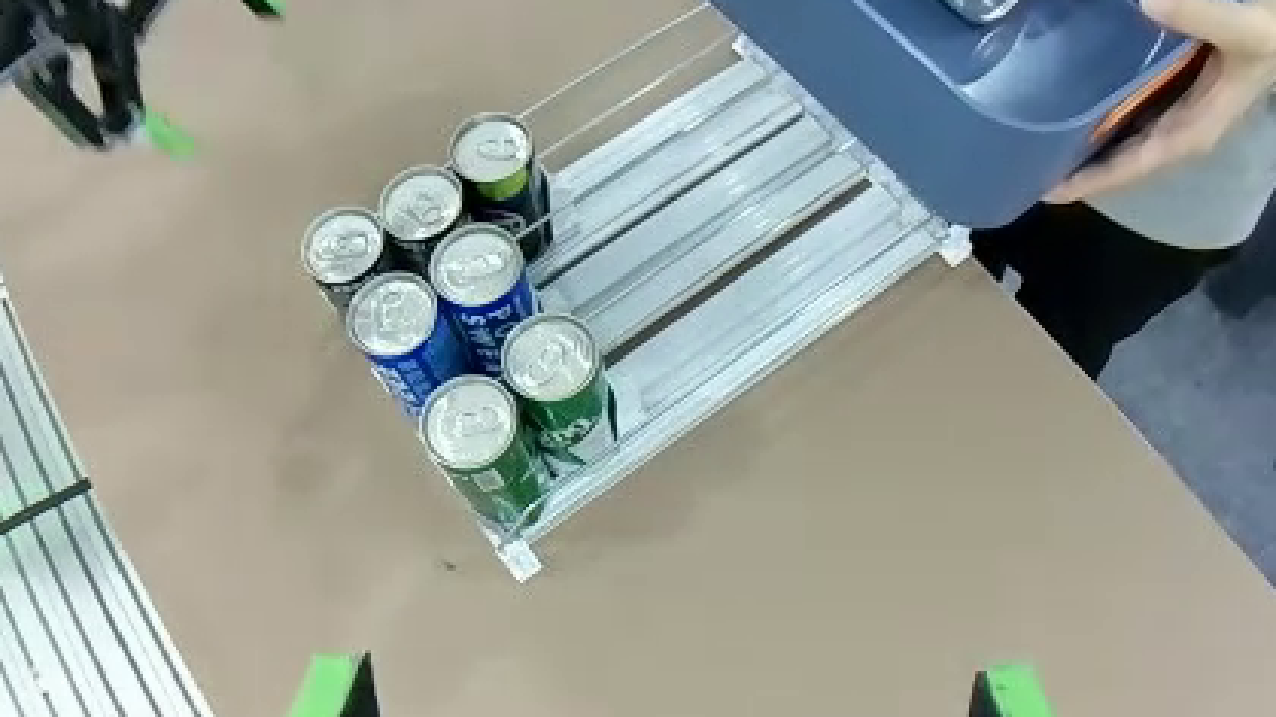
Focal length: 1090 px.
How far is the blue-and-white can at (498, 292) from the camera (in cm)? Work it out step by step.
Real size: about 4.7 cm
Edge pixels: (451, 316), (527, 278)
Size in pixels = sqrt((527 - 451)^2 + (316 - 278)^2) = 85 px
Depth = focal length * real size / size in pixels = 1090 * 4.7 / 85 = 60.3 cm
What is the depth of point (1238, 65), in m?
0.421
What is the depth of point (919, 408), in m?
0.697
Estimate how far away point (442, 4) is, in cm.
85.5
